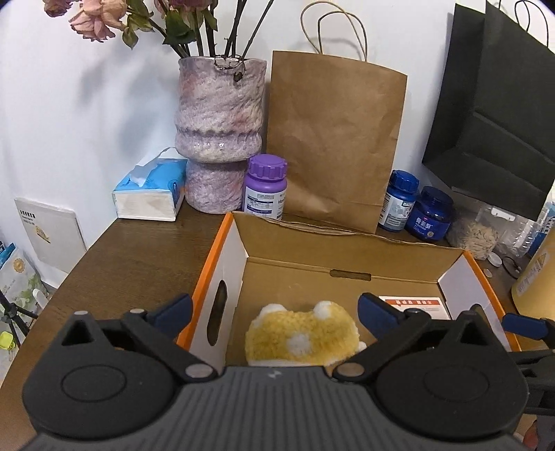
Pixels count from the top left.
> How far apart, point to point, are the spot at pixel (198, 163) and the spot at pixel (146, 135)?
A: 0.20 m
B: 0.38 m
A
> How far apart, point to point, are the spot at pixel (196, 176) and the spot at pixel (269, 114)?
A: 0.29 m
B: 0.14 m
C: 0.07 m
B
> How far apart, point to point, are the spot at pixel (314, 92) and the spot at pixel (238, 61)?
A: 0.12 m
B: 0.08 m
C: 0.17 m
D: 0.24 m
A
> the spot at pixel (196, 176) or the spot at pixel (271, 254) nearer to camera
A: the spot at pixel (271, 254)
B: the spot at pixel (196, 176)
A
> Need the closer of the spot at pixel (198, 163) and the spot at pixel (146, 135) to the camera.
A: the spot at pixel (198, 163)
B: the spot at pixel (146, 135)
A
